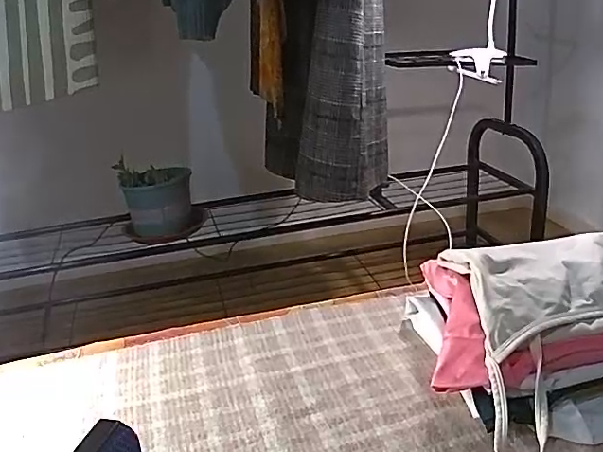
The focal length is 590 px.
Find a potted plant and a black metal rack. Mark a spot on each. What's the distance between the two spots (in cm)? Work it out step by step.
Potted plant: pixel (155, 192), depth ≈ 108.9 cm
Black metal rack: pixel (40, 252), depth ≈ 107.6 cm
Gap in the image plane ≈ 29.1 cm
Depth gap = 108.9 − 107.6 = 1.3 cm
Total distance = √(gap in the image plane² + depth gap²) = √(29.1² + 1.3²) = 29.1 cm
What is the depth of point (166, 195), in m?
1.100
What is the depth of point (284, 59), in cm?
104.9
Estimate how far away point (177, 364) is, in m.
0.582
